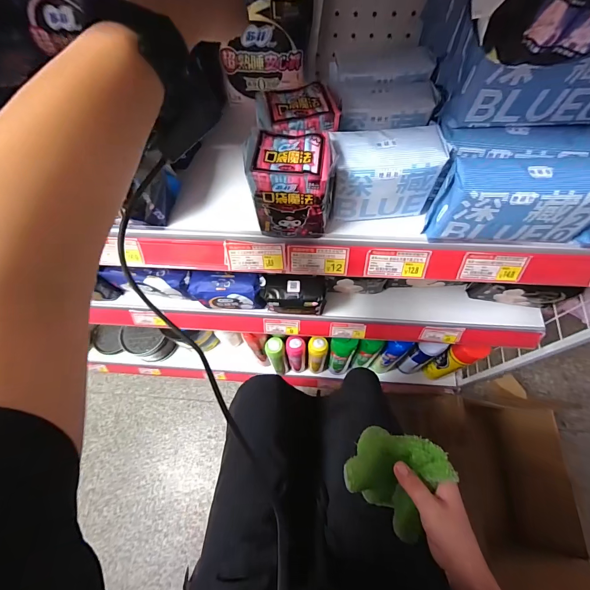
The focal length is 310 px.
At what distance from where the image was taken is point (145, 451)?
984mm

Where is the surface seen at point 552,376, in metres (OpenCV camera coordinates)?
(0.831, 0.262, 1.014)

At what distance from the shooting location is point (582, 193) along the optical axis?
11.40 inches

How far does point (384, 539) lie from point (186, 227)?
536mm

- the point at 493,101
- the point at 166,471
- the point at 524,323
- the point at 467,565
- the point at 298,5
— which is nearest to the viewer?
the point at 493,101

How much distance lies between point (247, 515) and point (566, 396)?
3.593ft

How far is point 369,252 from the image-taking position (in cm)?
37.7

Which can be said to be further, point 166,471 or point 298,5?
point 166,471

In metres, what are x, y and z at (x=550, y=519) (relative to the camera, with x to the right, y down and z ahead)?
(0.637, 0.559, 0.784)

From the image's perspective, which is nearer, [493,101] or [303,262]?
[493,101]

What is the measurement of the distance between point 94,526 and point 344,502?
2.742ft

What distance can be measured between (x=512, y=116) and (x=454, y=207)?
99mm

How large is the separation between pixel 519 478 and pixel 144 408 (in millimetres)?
1132

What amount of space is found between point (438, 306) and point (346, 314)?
8.12 inches

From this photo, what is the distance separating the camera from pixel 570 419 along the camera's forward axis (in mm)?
969

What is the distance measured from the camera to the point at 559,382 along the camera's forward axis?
101.7 cm

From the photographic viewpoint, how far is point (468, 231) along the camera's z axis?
340 mm

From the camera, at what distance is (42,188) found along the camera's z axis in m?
0.14

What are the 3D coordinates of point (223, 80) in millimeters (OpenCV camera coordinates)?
(-101, -304, 445)

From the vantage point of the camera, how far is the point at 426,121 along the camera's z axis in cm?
34.0

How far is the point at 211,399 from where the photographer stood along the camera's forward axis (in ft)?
3.42

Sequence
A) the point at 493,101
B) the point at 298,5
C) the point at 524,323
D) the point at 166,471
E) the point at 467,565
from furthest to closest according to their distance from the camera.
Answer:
the point at 166,471, the point at 524,323, the point at 298,5, the point at 467,565, the point at 493,101

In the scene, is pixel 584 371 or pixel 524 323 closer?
pixel 524 323
